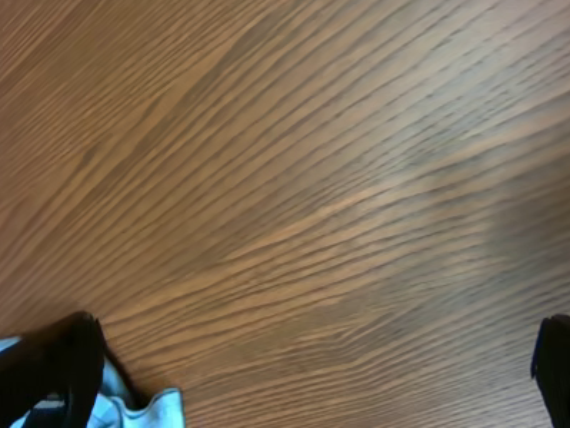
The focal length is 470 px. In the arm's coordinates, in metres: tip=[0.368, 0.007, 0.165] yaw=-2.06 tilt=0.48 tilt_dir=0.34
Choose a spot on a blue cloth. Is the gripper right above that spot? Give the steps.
Blue cloth: at (115, 397)
Spot straight below the gripper: (433, 199)
Offset right in the picture ≈ -0.231 m
Offset up in the picture ≈ -0.167 m
Picture right, in the arm's axes = (cos(yaw), sin(yaw)) = (cos(-2.06), sin(-2.06)) = (-0.470, -0.883)
Picture up, in the arm's axes = (-sin(yaw), cos(yaw)) = (0.883, -0.470)
Move = offset right * picture right + offset up * picture up = -0.231 * (-0.470, -0.883) + (-0.167) * (0.883, -0.470) = (-0.039, 0.282) m
New position = tip + move = (0.368, 0.007) + (-0.039, 0.282) = (0.329, 0.289) m
Length of the move = sqrt((-0.039)^2 + 0.282^2) = 0.285 m
Lined up (within 0.02 m)? 0.285 >= 0.02, so no
